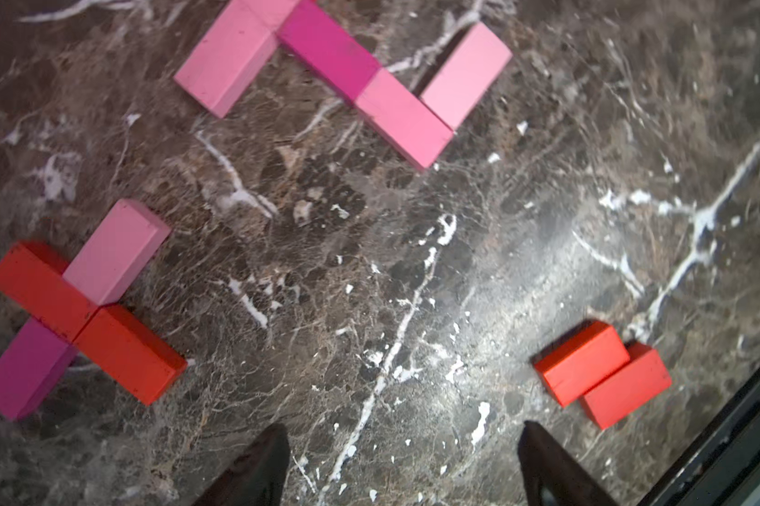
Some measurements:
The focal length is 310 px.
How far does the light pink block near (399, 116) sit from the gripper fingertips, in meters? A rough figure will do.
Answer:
0.17 meters
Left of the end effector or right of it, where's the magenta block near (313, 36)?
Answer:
Left
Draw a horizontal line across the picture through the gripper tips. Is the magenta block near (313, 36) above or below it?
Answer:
Above
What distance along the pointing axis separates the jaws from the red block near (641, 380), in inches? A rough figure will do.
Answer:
4 inches
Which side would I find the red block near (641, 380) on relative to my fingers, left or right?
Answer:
Right
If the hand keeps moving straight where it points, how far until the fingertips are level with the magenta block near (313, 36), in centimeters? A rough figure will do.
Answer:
17 centimeters
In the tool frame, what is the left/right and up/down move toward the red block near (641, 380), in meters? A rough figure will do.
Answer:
0.17 meters to the right and 0.08 meters down
